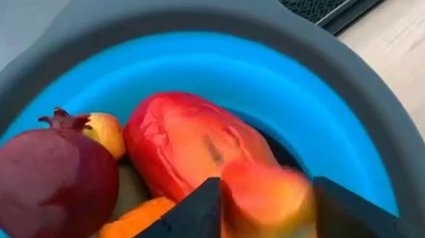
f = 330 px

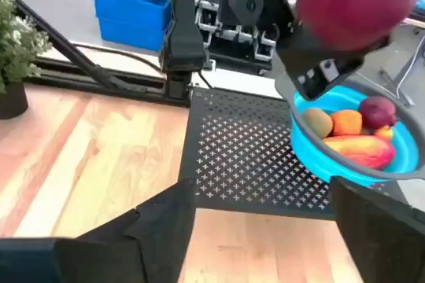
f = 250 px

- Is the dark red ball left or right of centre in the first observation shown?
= left
